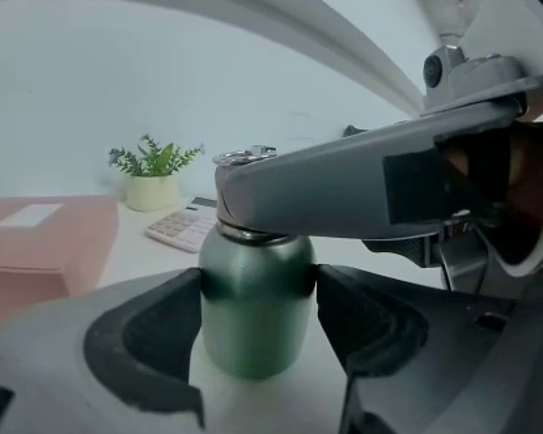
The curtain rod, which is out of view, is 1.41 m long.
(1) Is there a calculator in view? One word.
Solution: Yes
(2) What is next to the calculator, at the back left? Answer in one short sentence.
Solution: A potted plant is next to the calculator.
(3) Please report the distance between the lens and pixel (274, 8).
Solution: 48 cm
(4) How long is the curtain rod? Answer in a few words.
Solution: 1.41 m long
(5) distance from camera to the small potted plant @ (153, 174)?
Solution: 41 cm
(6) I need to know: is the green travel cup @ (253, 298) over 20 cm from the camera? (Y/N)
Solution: N
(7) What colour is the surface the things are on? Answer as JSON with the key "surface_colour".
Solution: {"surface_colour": "white"}
